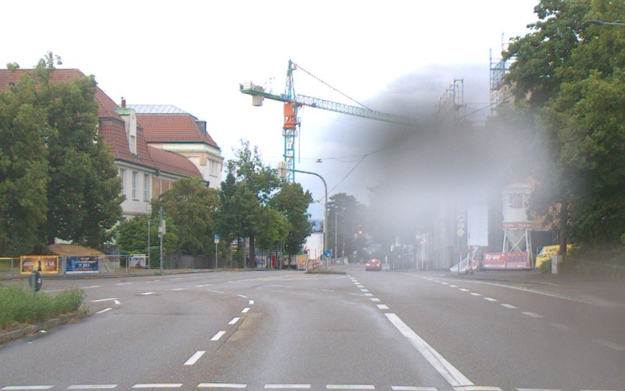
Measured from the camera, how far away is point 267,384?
9749mm

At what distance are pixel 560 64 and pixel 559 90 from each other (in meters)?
1.50

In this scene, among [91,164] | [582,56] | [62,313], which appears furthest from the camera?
[91,164]

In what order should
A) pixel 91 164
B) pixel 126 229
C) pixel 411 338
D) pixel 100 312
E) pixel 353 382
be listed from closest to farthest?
pixel 353 382
pixel 411 338
pixel 100 312
pixel 91 164
pixel 126 229

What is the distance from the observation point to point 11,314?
15.5m

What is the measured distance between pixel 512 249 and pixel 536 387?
224 feet

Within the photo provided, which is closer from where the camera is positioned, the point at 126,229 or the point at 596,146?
the point at 596,146

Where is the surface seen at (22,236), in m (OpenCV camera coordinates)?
(-18.91, 2.57, 59.36)

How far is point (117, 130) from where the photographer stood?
8055cm

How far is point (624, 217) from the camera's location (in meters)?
42.2

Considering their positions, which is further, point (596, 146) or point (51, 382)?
point (596, 146)

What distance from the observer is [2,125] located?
51.7 m

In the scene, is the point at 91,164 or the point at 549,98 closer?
the point at 549,98

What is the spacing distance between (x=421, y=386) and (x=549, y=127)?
3198 cm

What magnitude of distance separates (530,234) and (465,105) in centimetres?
1163

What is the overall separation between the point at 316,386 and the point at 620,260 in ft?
107

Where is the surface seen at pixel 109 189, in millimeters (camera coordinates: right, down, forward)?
(-13420, -344, 59980)

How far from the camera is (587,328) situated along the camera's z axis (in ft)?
56.6

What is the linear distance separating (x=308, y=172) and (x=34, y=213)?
16016 millimetres

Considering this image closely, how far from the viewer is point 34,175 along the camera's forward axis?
50153 mm

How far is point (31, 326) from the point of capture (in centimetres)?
1575

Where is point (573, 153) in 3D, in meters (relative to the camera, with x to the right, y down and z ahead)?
(11.10, -1.72, 37.97)

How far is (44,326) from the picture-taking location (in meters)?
16.5
